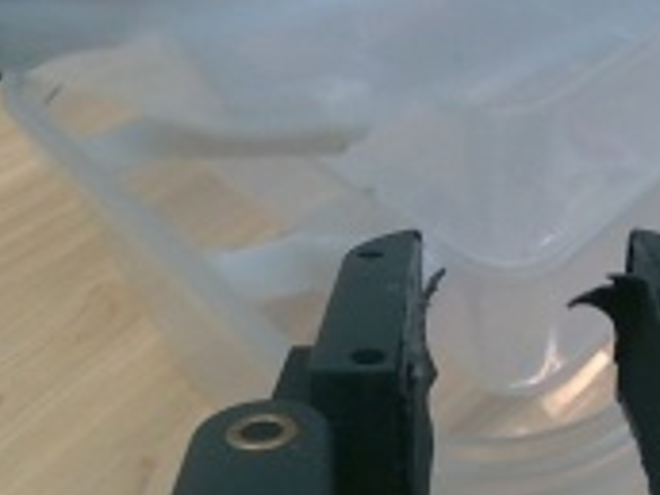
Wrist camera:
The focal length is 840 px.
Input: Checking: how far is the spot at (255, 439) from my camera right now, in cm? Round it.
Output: 8
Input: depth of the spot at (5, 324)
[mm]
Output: 305
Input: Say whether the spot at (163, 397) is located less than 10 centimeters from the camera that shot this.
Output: no
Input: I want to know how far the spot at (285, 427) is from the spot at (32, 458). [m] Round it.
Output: 0.21
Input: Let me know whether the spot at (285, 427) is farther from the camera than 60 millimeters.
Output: yes
